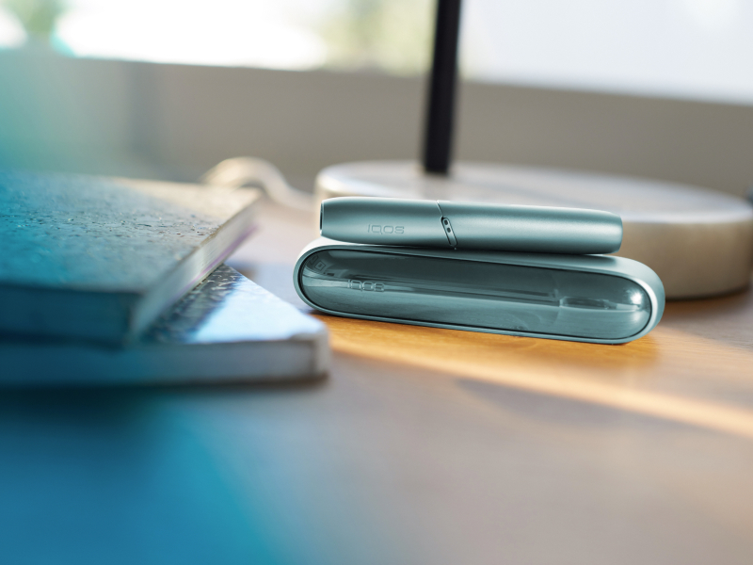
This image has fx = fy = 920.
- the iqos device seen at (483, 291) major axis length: 11.4 centimetres
